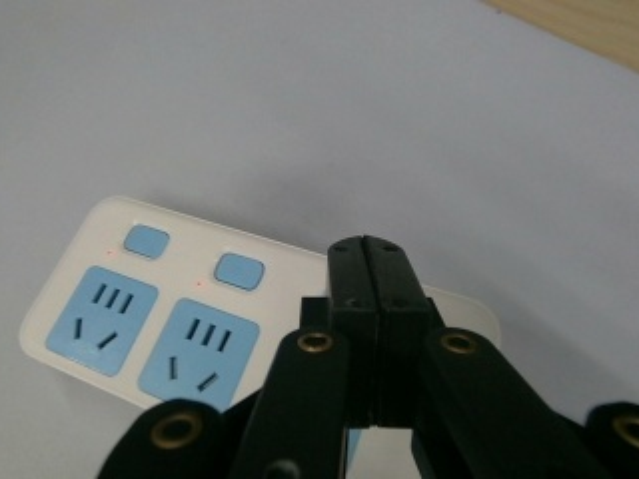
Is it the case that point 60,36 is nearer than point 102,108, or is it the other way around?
point 102,108

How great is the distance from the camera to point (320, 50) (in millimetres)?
235

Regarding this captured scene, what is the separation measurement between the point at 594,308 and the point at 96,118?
10.22 inches

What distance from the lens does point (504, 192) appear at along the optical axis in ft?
0.606

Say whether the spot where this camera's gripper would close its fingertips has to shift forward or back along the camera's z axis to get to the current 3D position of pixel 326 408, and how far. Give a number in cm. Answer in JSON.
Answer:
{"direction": "back", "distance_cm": 5.7}

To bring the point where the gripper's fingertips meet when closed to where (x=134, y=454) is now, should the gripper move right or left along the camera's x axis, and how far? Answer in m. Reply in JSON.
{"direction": "left", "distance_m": 0.030}

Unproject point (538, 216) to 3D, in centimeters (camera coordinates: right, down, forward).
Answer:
(9.0, -0.9, 17.8)

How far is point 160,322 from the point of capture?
15.6 centimetres

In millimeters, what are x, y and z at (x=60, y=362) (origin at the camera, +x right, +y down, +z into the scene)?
(-93, 44, 155)

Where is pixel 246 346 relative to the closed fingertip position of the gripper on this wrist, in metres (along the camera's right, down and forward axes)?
(-0.033, 0.030, 0.035)

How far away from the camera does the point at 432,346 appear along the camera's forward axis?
0.069 meters

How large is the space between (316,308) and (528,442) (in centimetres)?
4.7

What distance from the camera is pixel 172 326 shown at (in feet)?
0.505

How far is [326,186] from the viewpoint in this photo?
0.201 meters

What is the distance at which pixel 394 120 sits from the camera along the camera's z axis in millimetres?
209

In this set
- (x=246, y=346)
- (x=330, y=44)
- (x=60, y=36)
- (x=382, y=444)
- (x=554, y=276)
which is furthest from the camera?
(x=60, y=36)

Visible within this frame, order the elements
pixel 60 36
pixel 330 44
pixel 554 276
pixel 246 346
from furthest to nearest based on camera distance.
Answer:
pixel 60 36 → pixel 330 44 → pixel 554 276 → pixel 246 346

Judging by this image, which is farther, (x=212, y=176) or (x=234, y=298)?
(x=212, y=176)

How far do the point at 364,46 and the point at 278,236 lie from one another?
115 mm

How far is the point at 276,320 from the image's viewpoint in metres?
0.149

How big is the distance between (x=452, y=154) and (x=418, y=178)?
0.064 feet

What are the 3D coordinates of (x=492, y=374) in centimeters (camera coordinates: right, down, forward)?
(2.5, 1.9, 6.2)

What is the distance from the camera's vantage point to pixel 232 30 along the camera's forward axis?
252 millimetres

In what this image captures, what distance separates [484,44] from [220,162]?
14.5cm

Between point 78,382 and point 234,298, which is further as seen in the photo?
point 78,382

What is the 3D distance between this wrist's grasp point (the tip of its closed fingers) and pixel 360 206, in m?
0.085

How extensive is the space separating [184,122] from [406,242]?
13.4 centimetres
